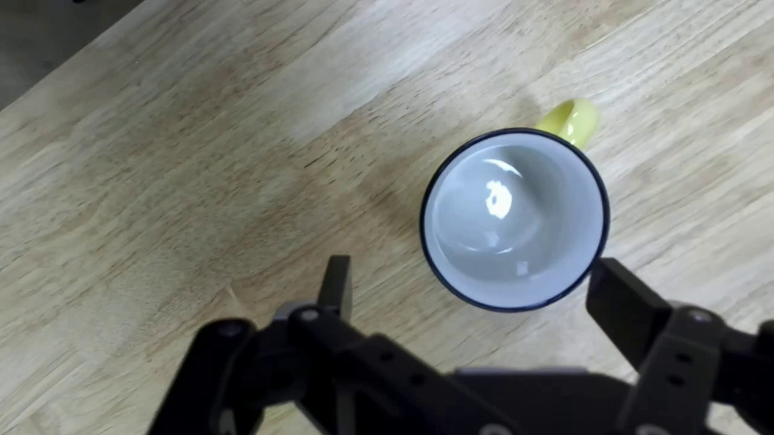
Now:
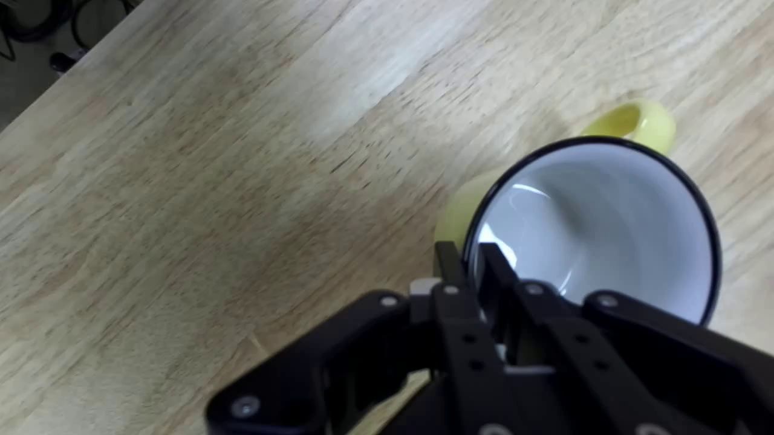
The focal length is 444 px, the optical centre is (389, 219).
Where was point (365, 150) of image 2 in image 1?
[334, 152]
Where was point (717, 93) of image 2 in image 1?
[622, 146]
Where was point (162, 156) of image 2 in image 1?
[165, 134]
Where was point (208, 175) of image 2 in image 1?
[203, 155]
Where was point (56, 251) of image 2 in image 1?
[72, 200]
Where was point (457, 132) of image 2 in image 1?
[411, 148]
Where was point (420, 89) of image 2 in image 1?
[385, 108]
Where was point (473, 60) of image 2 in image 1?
[432, 90]
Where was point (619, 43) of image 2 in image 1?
[553, 93]
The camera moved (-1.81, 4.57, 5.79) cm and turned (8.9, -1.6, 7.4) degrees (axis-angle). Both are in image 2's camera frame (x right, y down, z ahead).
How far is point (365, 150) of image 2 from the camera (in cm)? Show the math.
Match in image 1: (334, 152)
Lens distortion: small
Corrected for the turn = (334, 152) rotated by (-8.9, 1.6, -7.4) degrees = (343, 228)
Shift in y = 228 - 150 = 78 px
Pixels from centre = 228 - 219 = 9 px
Depth = (focal length · move down - pixels from centre · move ahead) / shift = (444 · 4.57 - 9 · 5.79) / 78 = (2029.08 - 52.11) / 78 = 1976.97 / 78 = 25.3 cm
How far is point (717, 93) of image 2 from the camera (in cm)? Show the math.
Match in image 1: (622, 146)
Lens distortion: small
Corrected for the turn = (622, 146) rotated by (-8.9, 1.6, -7.4) degrees = (627, 185)
Shift in y = 185 - 93 = 92 px
Pixels from centre = 185 - 219 = -34 px
Depth = (focal length · move down - pixels from centre · move ahead) / shift = (444 · 4.57 - (-34) · 5.79) / 92 = (2029.08 - (-196.86)) / 92 = 2225.94 / 92 = 24.2 cm
